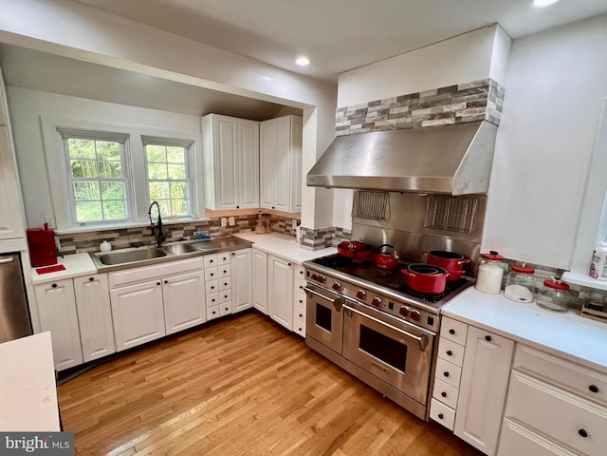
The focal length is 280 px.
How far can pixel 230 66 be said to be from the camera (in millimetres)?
2258

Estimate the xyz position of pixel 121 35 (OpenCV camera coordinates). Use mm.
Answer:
(-1144, -1209, 1794)

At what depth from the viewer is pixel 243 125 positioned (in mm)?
3385

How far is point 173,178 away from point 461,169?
297 centimetres

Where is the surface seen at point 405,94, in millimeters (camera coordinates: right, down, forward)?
(794, -1038, 2219)

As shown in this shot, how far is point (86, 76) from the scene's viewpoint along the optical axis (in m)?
2.42

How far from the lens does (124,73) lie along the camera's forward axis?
2482mm

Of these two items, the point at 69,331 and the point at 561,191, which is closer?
the point at 561,191

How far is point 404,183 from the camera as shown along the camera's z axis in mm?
1852

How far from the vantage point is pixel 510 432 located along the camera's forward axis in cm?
158

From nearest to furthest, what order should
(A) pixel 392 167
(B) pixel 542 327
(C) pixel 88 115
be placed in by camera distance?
(B) pixel 542 327, (A) pixel 392 167, (C) pixel 88 115

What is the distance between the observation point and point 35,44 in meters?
1.61

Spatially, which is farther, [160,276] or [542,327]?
[160,276]

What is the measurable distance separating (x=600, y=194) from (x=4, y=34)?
3475 millimetres

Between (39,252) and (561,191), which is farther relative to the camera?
(39,252)

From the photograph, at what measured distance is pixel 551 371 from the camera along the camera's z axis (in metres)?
1.42

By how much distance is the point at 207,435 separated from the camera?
1.83 metres

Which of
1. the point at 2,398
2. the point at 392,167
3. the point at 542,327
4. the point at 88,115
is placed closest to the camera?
the point at 2,398

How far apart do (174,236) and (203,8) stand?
91.4 inches

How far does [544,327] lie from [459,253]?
0.78m

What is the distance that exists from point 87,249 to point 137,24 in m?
2.08

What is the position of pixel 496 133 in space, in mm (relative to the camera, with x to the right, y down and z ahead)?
(1377, -673, 2033)

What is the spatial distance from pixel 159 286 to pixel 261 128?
2.13 metres
